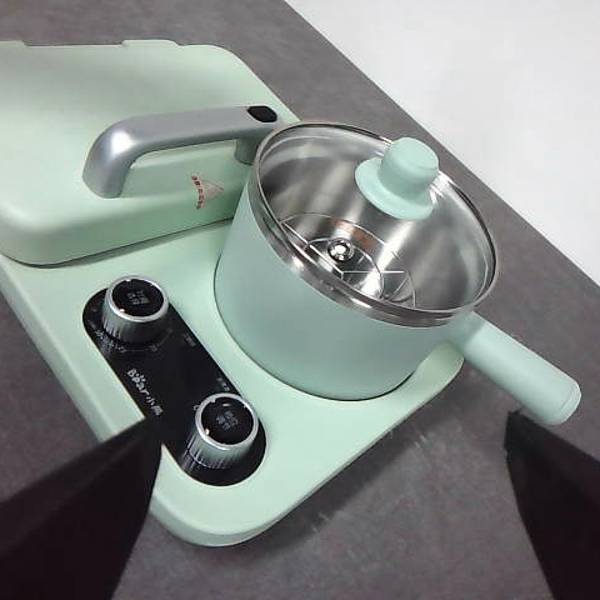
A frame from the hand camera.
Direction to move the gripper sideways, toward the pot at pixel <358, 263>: right.
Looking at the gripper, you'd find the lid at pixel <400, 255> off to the right in this shot.
